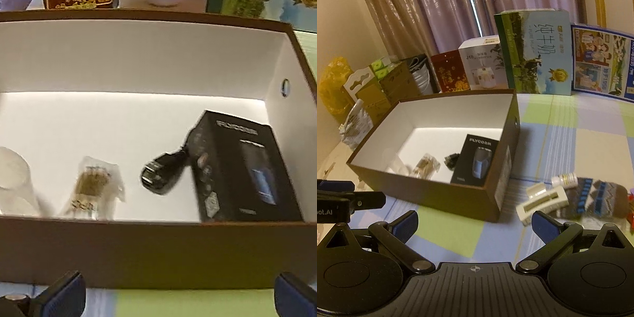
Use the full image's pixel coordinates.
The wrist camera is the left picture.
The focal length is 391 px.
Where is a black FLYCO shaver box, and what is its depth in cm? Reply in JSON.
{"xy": [244, 176], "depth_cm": 32.4}
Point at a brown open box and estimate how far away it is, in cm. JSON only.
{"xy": [112, 254], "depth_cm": 25.7}
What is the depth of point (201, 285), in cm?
31.0
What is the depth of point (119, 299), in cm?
31.0
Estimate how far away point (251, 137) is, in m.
0.359
